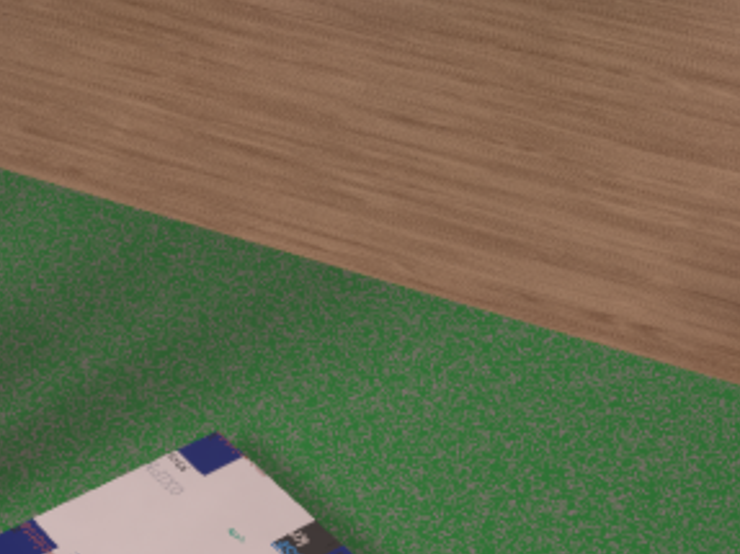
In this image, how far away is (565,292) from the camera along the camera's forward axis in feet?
8.183

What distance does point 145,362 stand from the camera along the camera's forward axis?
0.831 metres

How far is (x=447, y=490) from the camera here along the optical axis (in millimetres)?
764

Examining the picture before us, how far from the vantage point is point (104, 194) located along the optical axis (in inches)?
105.20

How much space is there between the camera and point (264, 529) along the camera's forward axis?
0.726 m

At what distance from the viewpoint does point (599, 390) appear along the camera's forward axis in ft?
2.701

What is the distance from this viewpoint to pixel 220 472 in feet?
2.470
